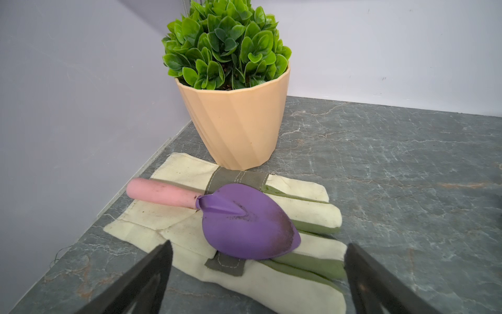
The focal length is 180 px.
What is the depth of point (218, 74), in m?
0.174
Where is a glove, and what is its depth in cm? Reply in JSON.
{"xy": [288, 282], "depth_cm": 15.4}
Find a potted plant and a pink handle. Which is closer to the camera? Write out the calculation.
Potted plant: at (225, 58), depth ≈ 18.1 cm
Pink handle: at (145, 190), depth ≈ 21.2 cm
Depths: 18.1 < 21.2
Closer to the camera: potted plant
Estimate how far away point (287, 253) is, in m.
0.172
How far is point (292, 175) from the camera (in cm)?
25.0
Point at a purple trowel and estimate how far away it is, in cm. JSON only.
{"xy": [248, 228], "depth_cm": 17.3}
